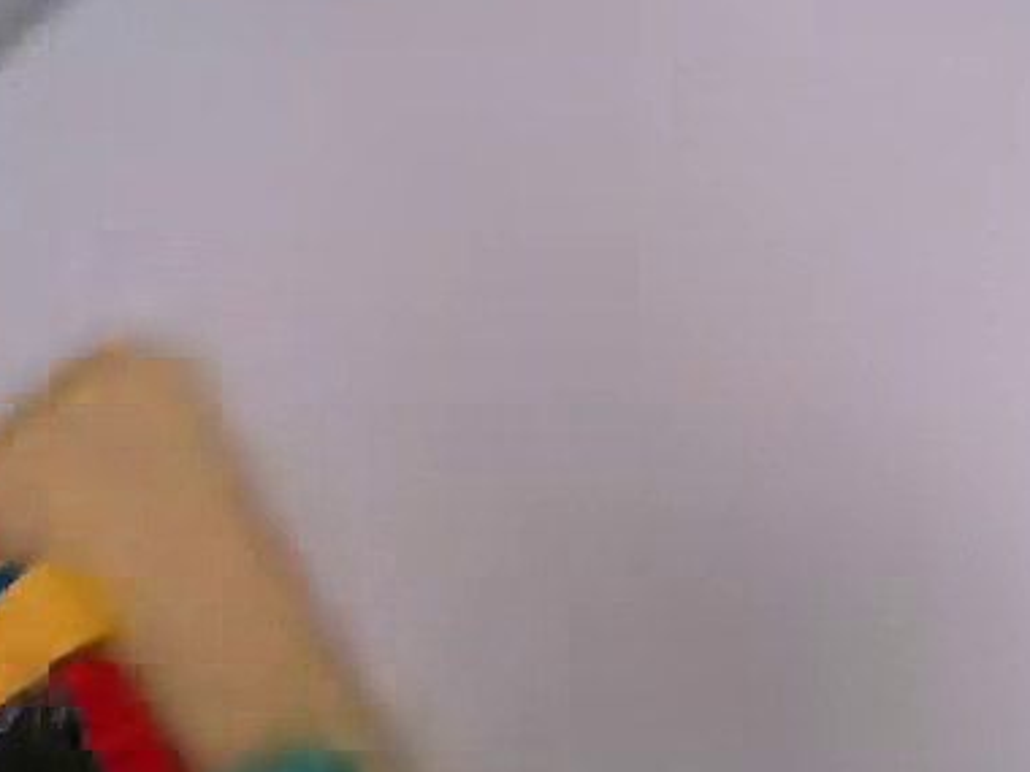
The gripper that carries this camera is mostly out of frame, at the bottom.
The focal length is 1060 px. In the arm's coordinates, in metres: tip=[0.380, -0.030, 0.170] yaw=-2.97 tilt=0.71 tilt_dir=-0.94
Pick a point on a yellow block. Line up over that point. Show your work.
Yellow block: pixel (25, 632)
Going straight down, the gripper lands at: (861, 616)
Gap right in the image ≈ -0.259 m
Gap up in the image ≈ -0.009 m
Image right, in the arm's axes = (cos(yaw), sin(yaw)) = (cos(-2.97), sin(-2.97)) = (-0.985, -0.171)
Image up, in the arm's axes = (-sin(yaw), cos(yaw)) = (0.171, -0.985)
Move = gap right × image right + gap up × image up = -0.259 × (-0.985, -0.171) + (-0.009) × (0.171, -0.985) = (0.254, 0.053) m
Target = tip + move = (0.380, -0.030) + (0.254, 0.053) = (0.634, 0.023) m
Distance to move = √(0.254² + 0.053²) = 0.259 m
Lined up before moving (within 0.02 m)? 0.259 ≥ 0.02, so no
